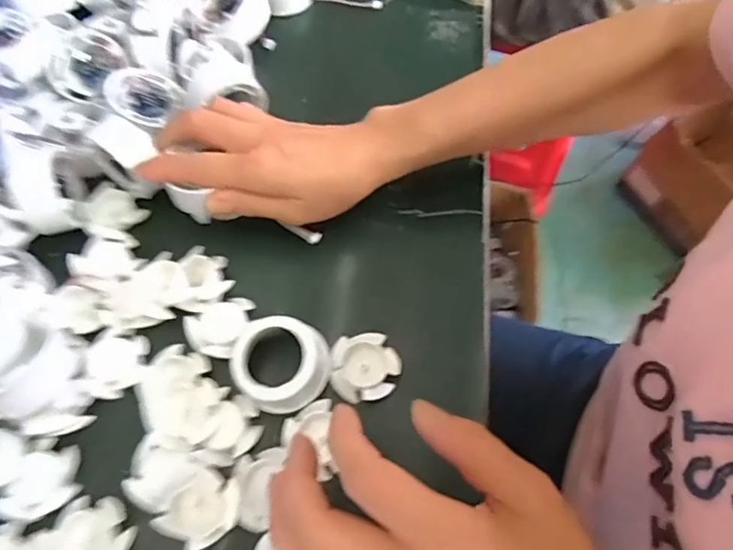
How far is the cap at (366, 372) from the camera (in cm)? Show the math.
Edge pixels: (331, 368), (402, 368)
Real size ≈ 4.3 cm
Size in pixels = 402 − 331 = 71 px
Focal length ≈ 540 px
Distance from the camera = focal length × real size ÷ size in pixels = 540 × 4.3 ÷ 71 = 32.7 cm
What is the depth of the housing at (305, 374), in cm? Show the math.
Edge pixels: (228, 364), (331, 364)
Real size ≈ 5.9 cm
Size in pixels = 331 − 228 = 103 px
Distance from the camera = focal length × real size ÷ size in pixels = 540 × 5.9 ÷ 103 = 30.9 cm
